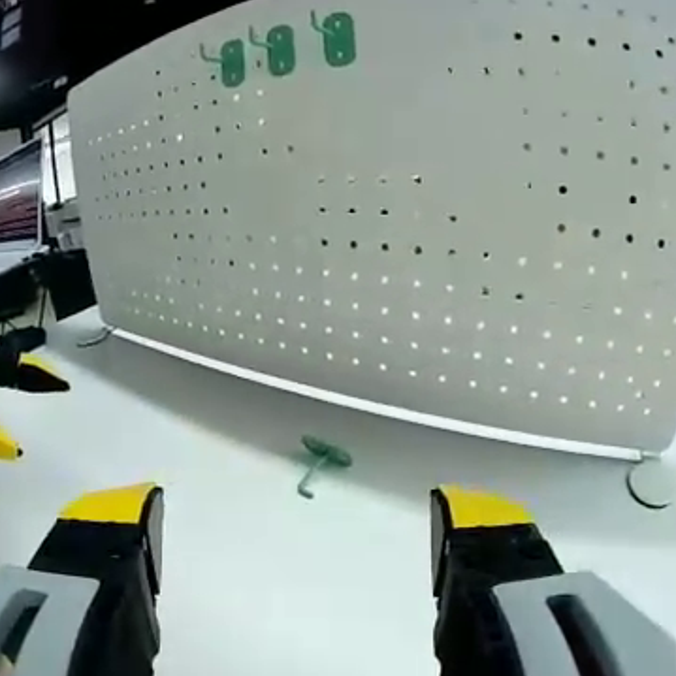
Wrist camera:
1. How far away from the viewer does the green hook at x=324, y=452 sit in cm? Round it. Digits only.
29
